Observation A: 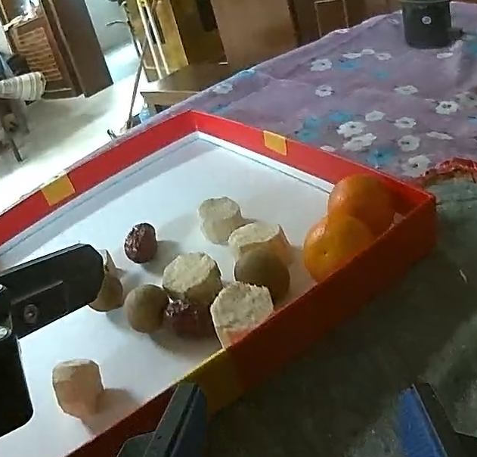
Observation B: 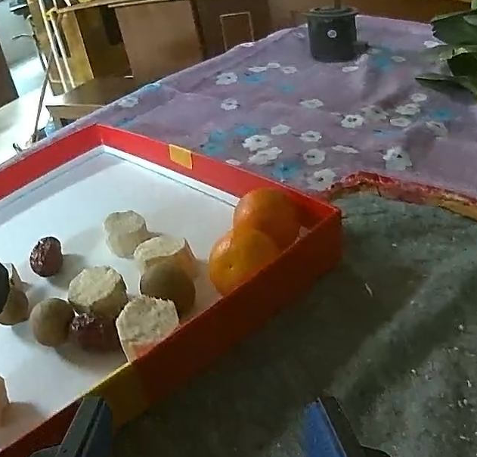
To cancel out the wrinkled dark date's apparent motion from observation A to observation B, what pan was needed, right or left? left
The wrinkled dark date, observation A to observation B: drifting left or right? left
